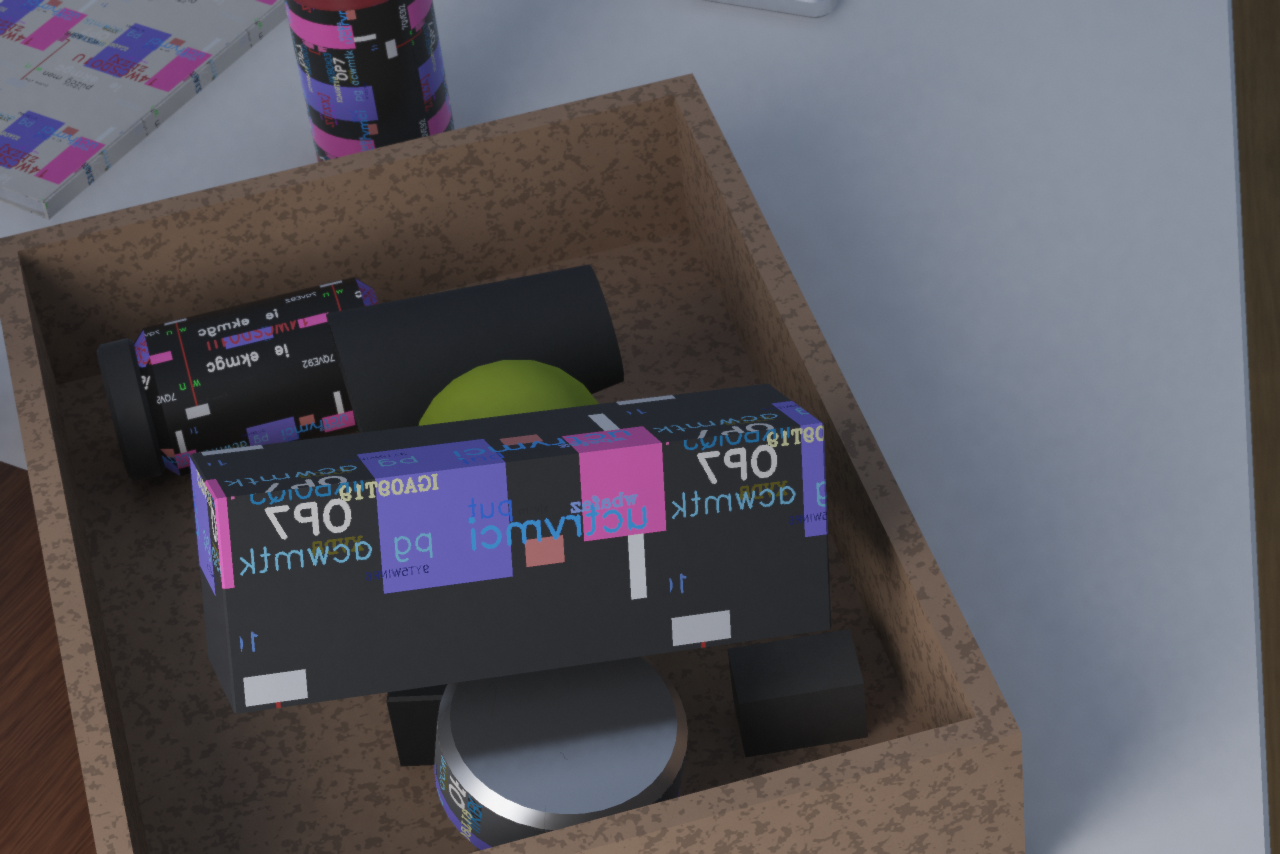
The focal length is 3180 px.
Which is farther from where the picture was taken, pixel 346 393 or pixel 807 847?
pixel 346 393

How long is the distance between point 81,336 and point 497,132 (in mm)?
193

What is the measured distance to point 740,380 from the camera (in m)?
1.296

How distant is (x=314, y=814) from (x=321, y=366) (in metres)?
0.197

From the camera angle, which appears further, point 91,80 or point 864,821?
point 91,80

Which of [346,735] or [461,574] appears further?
[346,735]

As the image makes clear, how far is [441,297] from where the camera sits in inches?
47.28

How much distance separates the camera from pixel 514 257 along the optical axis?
1.358 m

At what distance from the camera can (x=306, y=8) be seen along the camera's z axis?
1353mm

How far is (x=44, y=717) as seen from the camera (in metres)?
1.195

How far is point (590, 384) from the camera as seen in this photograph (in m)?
1.205

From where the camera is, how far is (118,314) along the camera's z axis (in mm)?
1323

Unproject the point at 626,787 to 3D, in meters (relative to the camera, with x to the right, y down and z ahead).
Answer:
(-0.004, 0.120, 1.058)

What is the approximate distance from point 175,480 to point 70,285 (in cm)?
9.5

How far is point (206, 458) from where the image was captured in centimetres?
106.1

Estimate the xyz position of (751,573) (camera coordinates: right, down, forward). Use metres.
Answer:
(0.037, 0.049, 1.070)

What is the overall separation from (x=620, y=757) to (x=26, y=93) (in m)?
0.574
